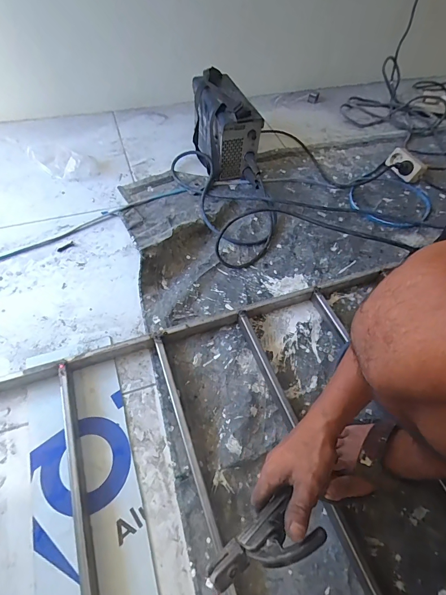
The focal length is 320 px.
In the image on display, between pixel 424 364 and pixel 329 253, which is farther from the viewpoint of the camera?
pixel 329 253

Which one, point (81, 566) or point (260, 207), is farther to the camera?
point (260, 207)

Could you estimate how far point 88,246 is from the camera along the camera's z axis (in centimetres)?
77.1

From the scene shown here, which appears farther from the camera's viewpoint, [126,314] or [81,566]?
[126,314]

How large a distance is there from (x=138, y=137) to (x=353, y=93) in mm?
825

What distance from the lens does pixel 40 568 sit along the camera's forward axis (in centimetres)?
44.5

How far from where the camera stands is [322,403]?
39.3 centimetres

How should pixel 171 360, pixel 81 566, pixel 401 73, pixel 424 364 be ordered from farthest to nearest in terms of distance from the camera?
pixel 401 73, pixel 171 360, pixel 81 566, pixel 424 364

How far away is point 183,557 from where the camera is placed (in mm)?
460

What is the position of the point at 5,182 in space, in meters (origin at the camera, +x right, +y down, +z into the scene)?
(-0.594, -0.316, 0.874)

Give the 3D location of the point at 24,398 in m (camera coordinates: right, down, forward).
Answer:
(-0.353, 0.180, 0.568)

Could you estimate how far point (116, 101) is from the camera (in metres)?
1.160

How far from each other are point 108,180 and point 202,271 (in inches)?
16.81

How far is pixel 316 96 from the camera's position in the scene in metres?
1.172

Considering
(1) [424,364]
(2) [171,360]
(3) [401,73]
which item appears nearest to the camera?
(1) [424,364]

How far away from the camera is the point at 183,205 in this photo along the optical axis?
0.865 meters

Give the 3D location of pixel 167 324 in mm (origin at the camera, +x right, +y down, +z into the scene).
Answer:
(-115, 56, 658)

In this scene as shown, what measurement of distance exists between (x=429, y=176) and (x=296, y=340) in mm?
720

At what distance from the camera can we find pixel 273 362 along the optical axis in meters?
0.630

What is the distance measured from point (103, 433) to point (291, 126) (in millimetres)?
1071

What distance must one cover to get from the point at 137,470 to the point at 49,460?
144 millimetres

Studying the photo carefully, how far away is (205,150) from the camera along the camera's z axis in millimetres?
944
